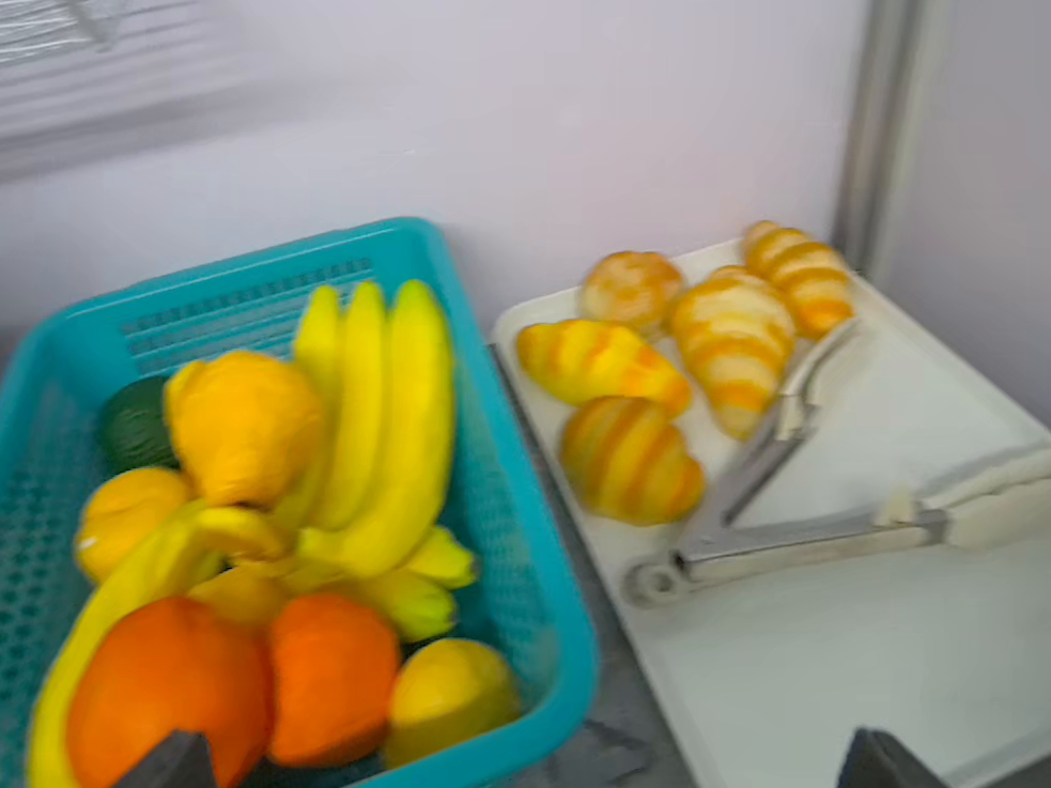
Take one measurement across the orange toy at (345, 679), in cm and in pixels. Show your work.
Real size ≈ 5.0 cm
Edges: (274, 680), (395, 679)
Size in pixels = sqrt((395 - 274)^2 + (680 - 679)^2) = 121 px
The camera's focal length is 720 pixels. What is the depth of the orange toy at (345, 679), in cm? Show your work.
Depth = focal length * real size / size in pixels = 720 * 5.0 / 121 = 29.8 cm
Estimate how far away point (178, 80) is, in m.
0.450
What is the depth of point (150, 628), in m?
0.278
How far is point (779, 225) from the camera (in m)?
0.589
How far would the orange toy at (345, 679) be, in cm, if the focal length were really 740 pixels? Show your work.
Depth = focal length * real size / size in pixels = 740 * 5.0 / 121 = 30.6 cm
